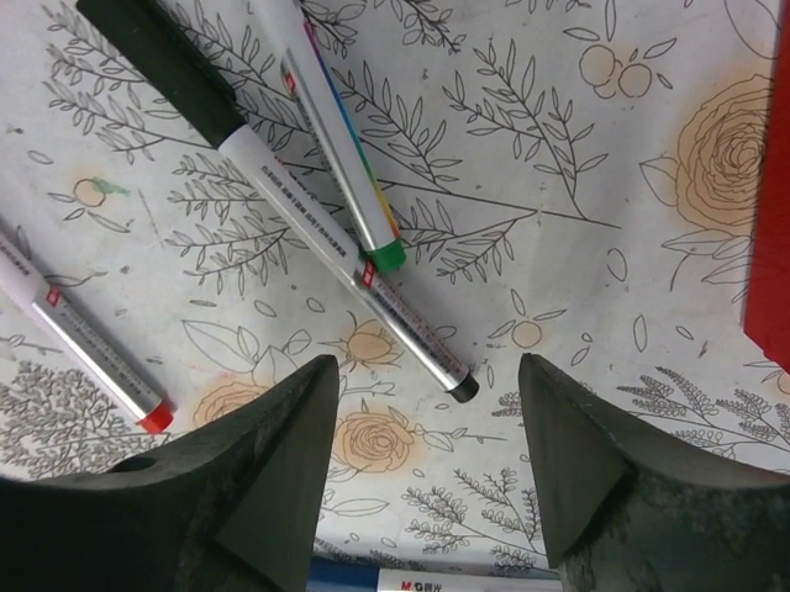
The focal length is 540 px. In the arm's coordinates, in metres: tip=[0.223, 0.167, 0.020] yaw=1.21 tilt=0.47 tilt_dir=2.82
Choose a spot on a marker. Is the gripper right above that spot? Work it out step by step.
Marker: at (198, 95)
Going straight down, the gripper lands at: (428, 352)
Gap right in the image ≈ -0.054 m
Gap up in the image ≈ 0.072 m
Image right, in the arm's axes = (cos(yaw), sin(yaw)) = (cos(1.21), sin(1.21)) = (0.353, 0.936)
Image up, in the arm's axes = (-sin(yaw), cos(yaw)) = (-0.936, 0.353)
Move = gap right × image right + gap up × image up = -0.054 × (0.353, 0.936) + 0.072 × (-0.936, 0.353) = (-0.086, -0.025) m
New position = tip + move = (0.223, 0.167) + (-0.086, -0.025) = (0.137, 0.142) m
Length of the move = √((-0.086)² + (-0.025)²) = 0.090 m
Lined up (within 0.02 m)? 0.090 ≥ 0.02, so no
